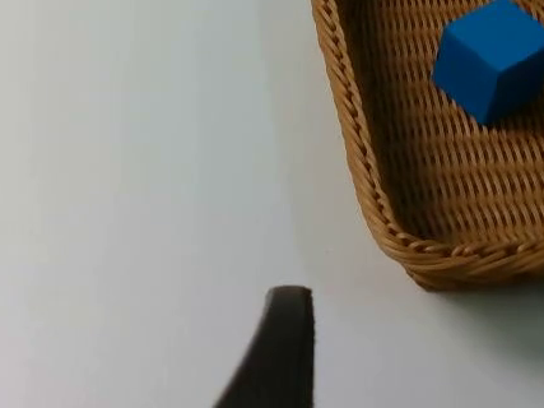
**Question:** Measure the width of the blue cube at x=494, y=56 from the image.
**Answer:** 7.5cm

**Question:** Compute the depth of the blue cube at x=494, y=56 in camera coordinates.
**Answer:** 46.9cm

